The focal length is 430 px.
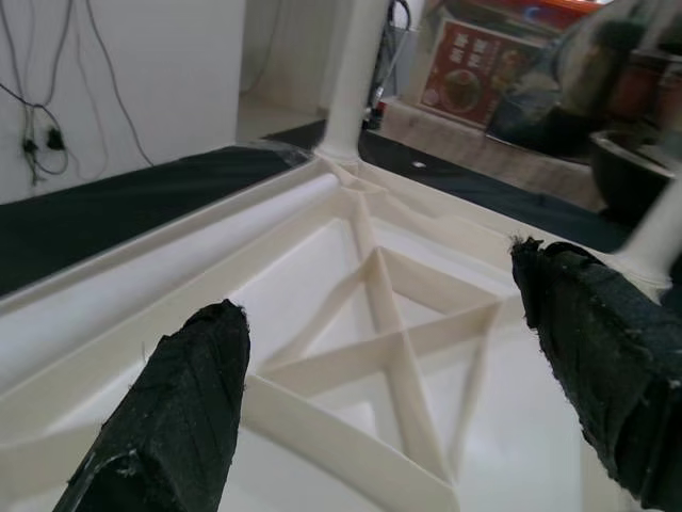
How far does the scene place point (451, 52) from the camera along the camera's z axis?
37.35 inches

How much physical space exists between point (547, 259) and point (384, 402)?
160mm

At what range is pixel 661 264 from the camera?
0.389 metres

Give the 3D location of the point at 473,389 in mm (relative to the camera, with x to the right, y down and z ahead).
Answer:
(76, 80, 248)

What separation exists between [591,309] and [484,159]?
3.134ft

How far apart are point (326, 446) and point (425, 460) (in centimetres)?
4.4

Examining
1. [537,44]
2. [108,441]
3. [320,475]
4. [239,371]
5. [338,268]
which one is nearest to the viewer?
[108,441]

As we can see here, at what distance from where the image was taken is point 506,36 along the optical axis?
0.892 meters

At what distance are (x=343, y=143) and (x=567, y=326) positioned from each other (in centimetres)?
43.0

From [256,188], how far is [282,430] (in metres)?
0.231

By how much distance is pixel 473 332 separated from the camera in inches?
11.32

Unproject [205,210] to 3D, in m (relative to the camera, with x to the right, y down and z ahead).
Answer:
(-0.100, -0.029, 0.312)

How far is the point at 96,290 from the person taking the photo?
217mm

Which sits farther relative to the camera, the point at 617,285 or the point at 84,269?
the point at 84,269

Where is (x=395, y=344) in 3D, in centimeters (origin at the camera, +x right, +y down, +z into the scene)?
(3.1, 5.4, 25.0)

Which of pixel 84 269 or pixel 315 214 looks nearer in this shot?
pixel 84 269

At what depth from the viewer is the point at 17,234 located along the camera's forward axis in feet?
0.963

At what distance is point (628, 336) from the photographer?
66mm

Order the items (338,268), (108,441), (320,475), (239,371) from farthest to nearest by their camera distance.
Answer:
(338,268), (320,475), (239,371), (108,441)

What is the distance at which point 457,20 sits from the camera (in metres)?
0.923

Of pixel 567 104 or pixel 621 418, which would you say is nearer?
pixel 621 418

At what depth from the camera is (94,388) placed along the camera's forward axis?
0.648 feet

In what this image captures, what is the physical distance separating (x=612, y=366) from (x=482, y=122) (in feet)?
3.228
